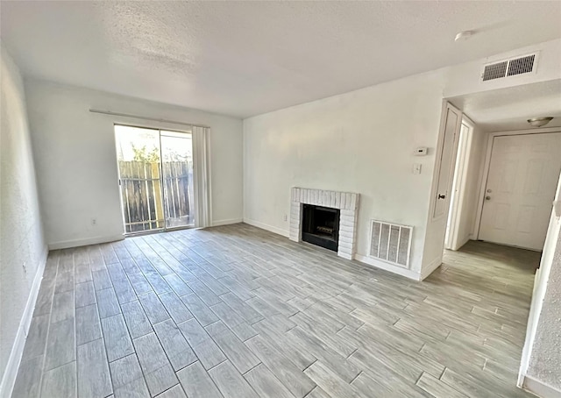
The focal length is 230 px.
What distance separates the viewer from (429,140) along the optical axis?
2.62 metres

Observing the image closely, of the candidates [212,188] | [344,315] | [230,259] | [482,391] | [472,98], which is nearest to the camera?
[482,391]

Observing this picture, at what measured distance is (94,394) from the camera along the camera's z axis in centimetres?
132

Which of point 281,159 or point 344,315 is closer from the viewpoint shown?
point 344,315

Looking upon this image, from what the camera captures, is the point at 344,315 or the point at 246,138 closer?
the point at 344,315

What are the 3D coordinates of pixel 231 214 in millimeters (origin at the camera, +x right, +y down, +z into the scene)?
(-1161, 366, 5449)

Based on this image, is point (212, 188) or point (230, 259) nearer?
point (230, 259)

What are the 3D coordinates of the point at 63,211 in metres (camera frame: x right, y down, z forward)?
(-3.32, 0.19, 3.50)

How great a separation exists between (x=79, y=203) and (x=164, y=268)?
6.47 ft

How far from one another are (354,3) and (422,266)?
277cm

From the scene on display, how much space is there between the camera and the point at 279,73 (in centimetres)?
267

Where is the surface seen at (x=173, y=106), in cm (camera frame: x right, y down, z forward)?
(-203, -175, 431)

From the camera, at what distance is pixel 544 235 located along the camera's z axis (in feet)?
13.0

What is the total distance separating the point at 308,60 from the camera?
7.71 ft

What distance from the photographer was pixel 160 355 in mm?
1609

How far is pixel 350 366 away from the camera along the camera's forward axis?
1.55 meters

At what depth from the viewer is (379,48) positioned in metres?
2.09

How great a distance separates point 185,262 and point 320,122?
2965mm

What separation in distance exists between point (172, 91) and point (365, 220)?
3431 millimetres

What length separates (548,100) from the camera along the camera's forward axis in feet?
7.94

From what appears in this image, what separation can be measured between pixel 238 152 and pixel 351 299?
406 cm

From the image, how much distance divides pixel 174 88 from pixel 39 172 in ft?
7.45

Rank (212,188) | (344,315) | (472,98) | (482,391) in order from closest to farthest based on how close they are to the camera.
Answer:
(482,391) < (344,315) < (472,98) < (212,188)
